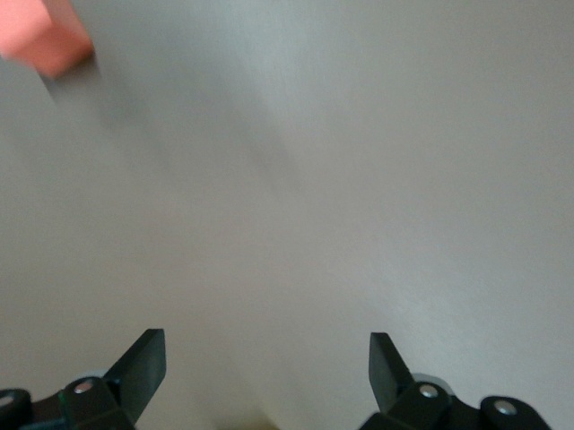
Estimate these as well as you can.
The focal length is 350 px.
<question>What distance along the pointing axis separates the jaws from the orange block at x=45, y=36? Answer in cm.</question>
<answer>around 17 cm</answer>
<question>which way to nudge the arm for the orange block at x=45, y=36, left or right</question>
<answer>left</answer>
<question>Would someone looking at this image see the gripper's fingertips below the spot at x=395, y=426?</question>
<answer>no</answer>
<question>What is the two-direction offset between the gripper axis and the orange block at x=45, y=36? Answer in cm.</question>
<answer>21 cm left and 22 cm up</answer>
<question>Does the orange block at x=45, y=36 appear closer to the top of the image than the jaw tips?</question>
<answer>yes</answer>
